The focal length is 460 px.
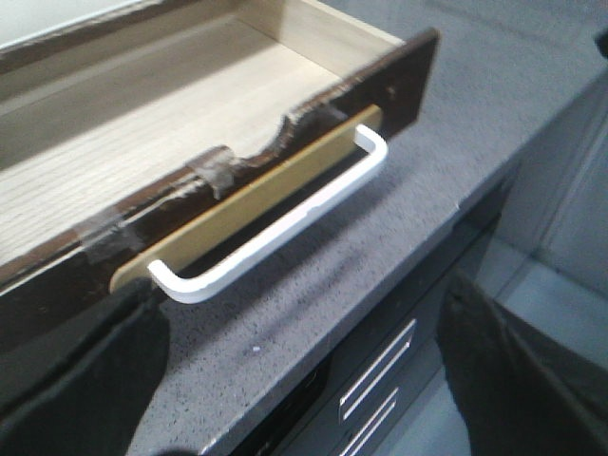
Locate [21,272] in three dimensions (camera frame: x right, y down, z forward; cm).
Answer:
(-11.5, 2.6, 19.0)

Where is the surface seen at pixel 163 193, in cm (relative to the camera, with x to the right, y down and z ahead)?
(-6.6, -0.6, 21.9)

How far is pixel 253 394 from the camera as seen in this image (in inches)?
13.35

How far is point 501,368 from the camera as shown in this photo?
85 millimetres

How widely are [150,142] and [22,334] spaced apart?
176 millimetres

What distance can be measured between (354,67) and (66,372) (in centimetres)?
34.4

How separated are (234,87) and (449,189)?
233mm

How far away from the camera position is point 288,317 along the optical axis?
0.380 metres

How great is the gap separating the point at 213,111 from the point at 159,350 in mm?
291

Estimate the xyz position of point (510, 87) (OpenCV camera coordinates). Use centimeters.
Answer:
(25.3, -14.6, 57.6)

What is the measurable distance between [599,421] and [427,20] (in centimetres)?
72.5

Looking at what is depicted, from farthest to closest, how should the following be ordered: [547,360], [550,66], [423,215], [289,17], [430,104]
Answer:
[550,66]
[430,104]
[423,215]
[289,17]
[547,360]

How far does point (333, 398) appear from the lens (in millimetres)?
504

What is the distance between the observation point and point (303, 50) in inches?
16.36

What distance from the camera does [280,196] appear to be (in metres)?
0.279

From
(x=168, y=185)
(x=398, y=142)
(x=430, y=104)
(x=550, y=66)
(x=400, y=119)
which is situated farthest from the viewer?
(x=550, y=66)

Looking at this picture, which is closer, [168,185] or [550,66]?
[168,185]

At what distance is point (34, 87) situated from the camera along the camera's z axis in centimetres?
38.0

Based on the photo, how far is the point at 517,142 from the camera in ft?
1.666

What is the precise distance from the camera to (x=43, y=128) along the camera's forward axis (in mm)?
361

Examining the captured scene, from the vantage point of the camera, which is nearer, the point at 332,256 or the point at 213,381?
the point at 213,381

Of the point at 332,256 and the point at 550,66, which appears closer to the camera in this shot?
the point at 332,256

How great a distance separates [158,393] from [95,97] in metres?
0.241
